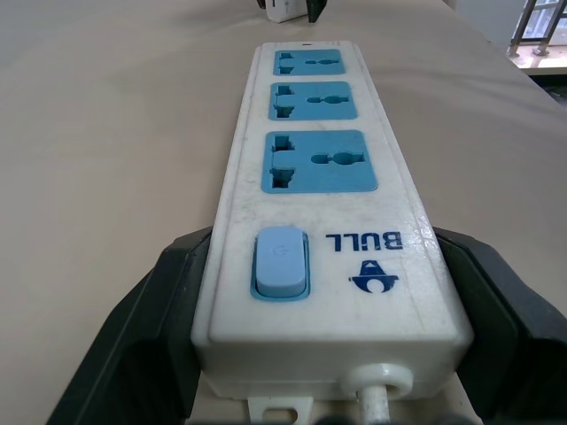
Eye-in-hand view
How far into the scene is the surface at (368, 374), counting from the camera? Give it in inches. Just the number.
2.8
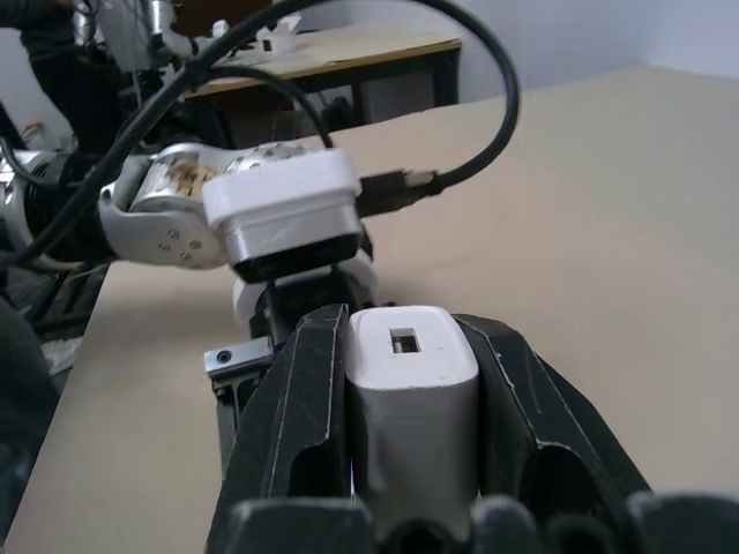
How far into the scene is the surface at (283, 237), counting from the camera? Give it in inches. Just the number.
5.5
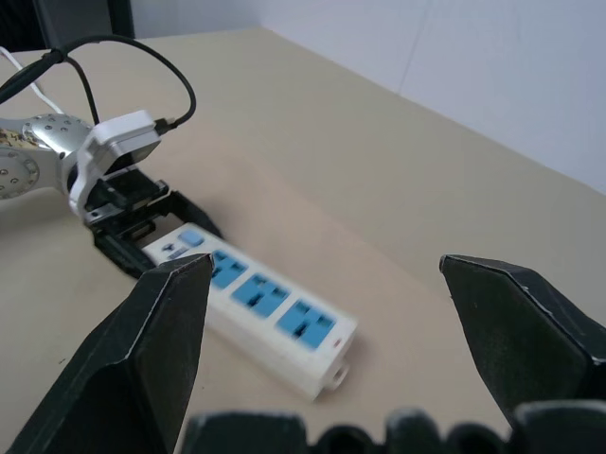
How far into the scene is the surface at (276, 323), counting from the camera? Give it in inches. Just the number.
10.5
